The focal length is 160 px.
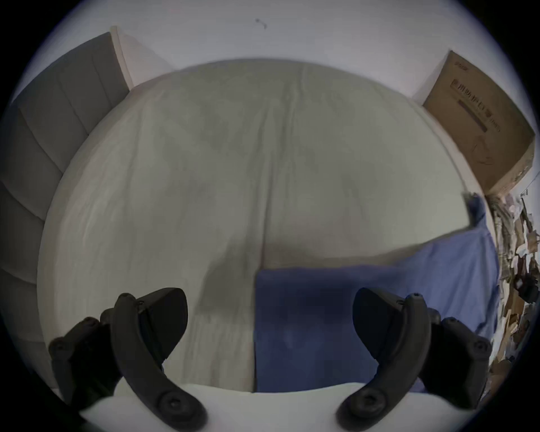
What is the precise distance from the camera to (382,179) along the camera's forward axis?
154mm

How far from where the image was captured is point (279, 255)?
11.4cm

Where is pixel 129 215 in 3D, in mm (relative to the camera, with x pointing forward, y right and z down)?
(122, -143, -1)

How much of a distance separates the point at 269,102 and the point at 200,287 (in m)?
0.26

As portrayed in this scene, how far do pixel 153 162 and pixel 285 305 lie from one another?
20.3 centimetres

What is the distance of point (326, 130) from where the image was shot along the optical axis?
0.608 ft

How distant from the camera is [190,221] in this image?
0.12 m

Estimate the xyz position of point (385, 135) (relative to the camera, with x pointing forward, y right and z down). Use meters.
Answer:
(0.200, 0.193, -0.136)

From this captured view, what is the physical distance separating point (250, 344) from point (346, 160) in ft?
0.65

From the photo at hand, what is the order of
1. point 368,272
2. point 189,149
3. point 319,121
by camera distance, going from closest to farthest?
point 368,272
point 189,149
point 319,121

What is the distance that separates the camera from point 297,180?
0.14m

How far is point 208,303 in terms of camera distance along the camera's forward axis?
0.10m

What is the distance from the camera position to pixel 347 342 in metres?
0.08

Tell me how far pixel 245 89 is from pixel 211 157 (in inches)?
7.81

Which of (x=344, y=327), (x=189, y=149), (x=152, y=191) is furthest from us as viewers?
(x=189, y=149)

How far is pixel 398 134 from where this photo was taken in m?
0.21

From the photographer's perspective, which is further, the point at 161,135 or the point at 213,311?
the point at 161,135

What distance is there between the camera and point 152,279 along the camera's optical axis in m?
0.10

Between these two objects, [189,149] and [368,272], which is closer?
[368,272]

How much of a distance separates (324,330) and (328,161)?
156mm

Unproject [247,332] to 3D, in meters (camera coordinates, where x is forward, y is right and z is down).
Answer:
(0.090, -0.015, 0.079)

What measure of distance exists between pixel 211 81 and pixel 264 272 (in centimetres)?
40.2

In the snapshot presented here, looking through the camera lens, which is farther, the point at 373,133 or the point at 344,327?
the point at 373,133
